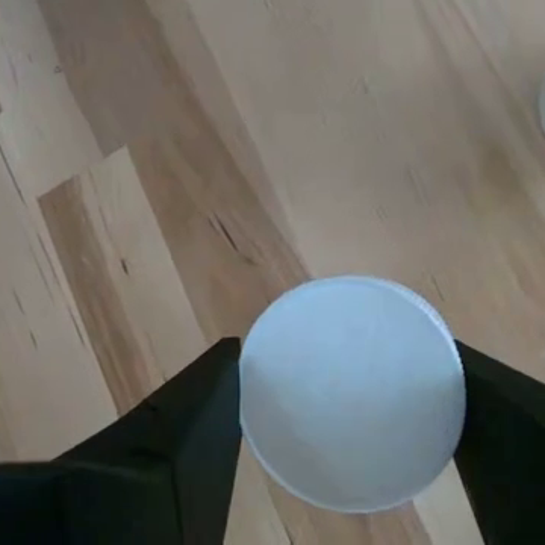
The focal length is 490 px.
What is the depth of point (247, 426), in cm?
8.9
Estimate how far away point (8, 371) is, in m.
0.193
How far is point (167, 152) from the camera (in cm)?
17.7
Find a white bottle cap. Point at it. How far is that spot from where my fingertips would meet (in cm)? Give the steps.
Where the fingertips would meet: at (346, 358), depth ≈ 10.9 cm
White bottle cap: at (355, 400), depth ≈ 8.5 cm
Forward = object depth - fingertip depth = 8.5 - 10.9 = -2.4 cm
Right of the fingertips ≈ -0.1 cm
Down from the fingertips ≈ 0.3 cm
Total distance = √(forward² + right² + down²) = √((-2.4)² + (-0.1)² + 0.3²) = 2.4 cm
